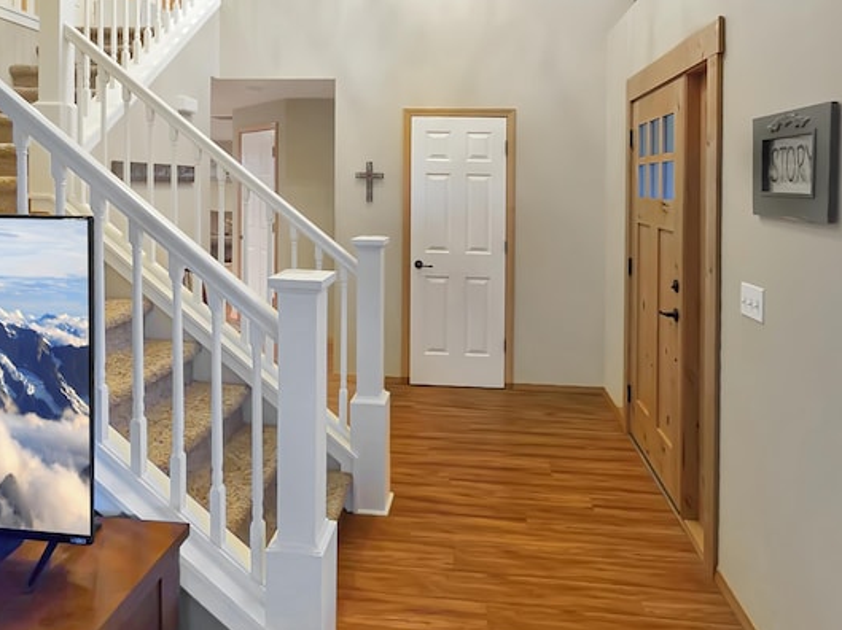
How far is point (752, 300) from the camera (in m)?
2.876
